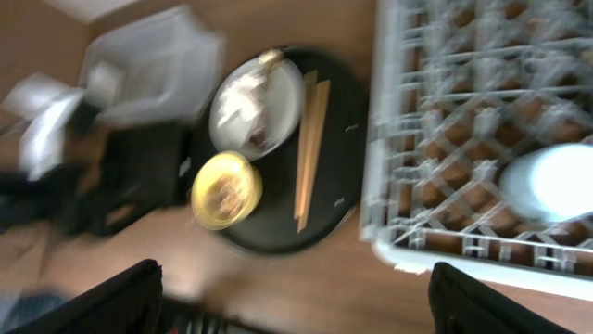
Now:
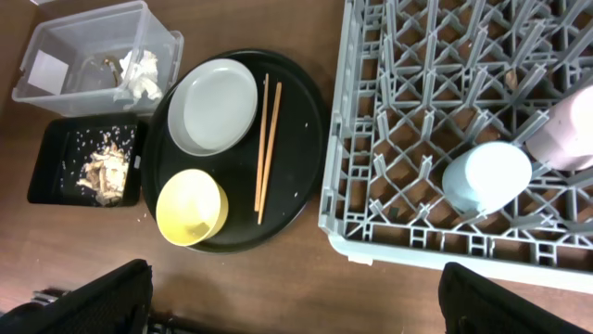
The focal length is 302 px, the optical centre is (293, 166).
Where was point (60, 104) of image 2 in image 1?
[114, 113]
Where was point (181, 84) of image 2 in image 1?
[222, 86]
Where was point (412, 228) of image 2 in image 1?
[467, 236]
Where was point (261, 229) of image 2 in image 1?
[305, 234]
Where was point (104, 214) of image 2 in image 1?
[160, 216]
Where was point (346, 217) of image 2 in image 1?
[391, 224]
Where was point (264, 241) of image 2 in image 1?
[308, 246]
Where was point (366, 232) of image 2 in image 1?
[413, 240]
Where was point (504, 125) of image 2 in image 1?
[583, 114]
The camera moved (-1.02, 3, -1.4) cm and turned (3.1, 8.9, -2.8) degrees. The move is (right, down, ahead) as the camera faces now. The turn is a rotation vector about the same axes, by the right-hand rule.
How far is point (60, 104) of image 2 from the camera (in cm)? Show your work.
Match in image 1: (114, 113)
Lens distortion: small
Corrected for the turn = (114, 113) rotated by (-3.1, -8.9, 2.8) degrees = (49, 114)
Parallax in x = 49 - 60 = -11 px
Pixels from centre = 49 - 293 = -244 px
Depth = (focal length · move right - pixels from centre · move ahead) / parallax = (302 · (-1.02) - (-244) · (-1.4)) / (-11) = (-308.04 - 341.6) / (-11) = -649.64 / (-11) = 59.1 cm
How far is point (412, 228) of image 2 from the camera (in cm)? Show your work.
Match in image 1: (467, 236)
Lens distortion: small
Corrected for the turn = (467, 236) rotated by (-3.1, -8.9, 2.8) degrees = (407, 255)
Parallax in y = 255 - 228 = 27 px
Pixels from centre = 255 - 166 = 89 px
Depth = (focal length · move down - pixels from centre · move ahead) / parallax = (302 · 3 - 89 · (-1.4)) / 27 = (906 - (-124.6)) / 27 = 1030.6 / 27 = 38.2 cm
